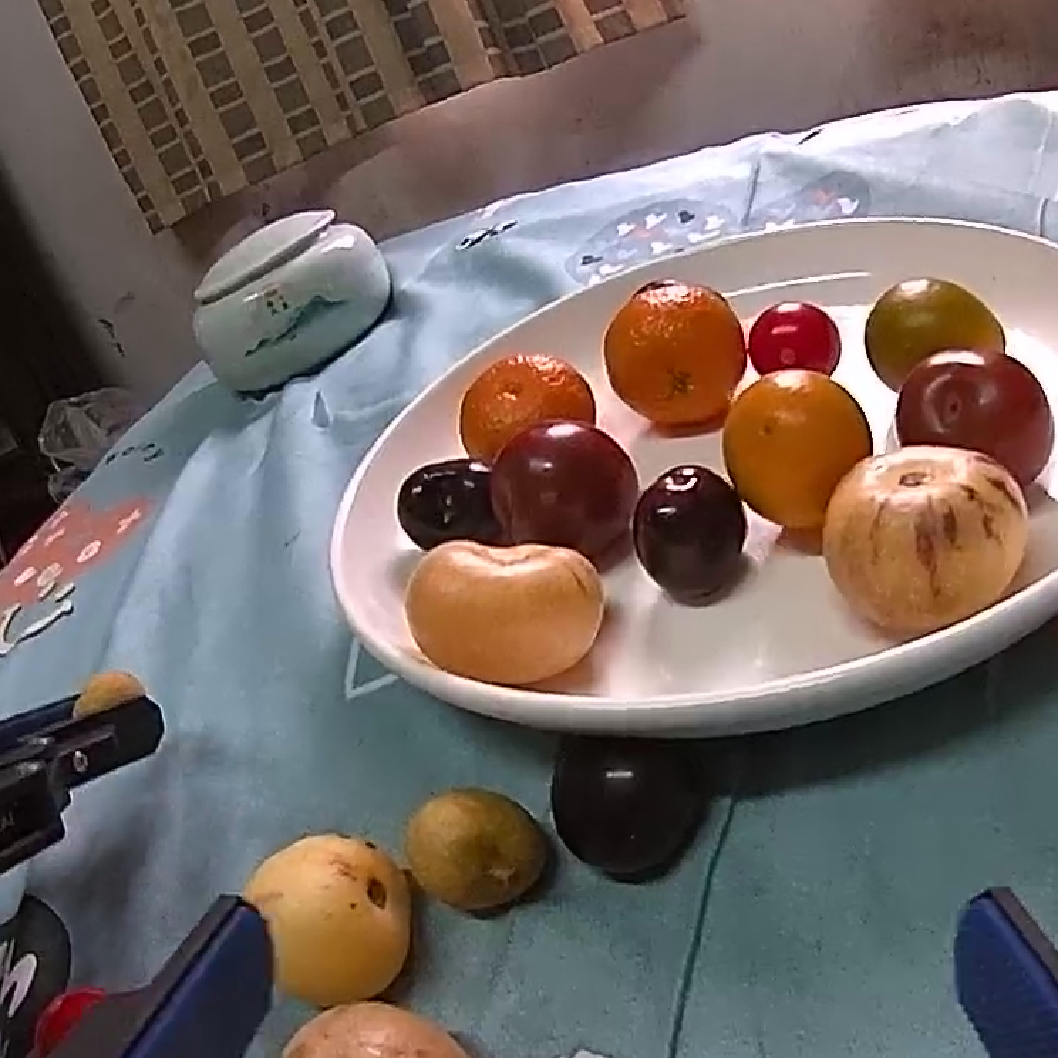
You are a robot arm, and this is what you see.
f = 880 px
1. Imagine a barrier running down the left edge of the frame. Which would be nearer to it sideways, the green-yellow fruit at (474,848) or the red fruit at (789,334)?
The green-yellow fruit
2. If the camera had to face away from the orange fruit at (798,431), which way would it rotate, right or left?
Left
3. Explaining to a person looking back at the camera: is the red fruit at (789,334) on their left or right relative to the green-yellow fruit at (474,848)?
Left
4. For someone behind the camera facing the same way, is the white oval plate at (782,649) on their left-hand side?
No
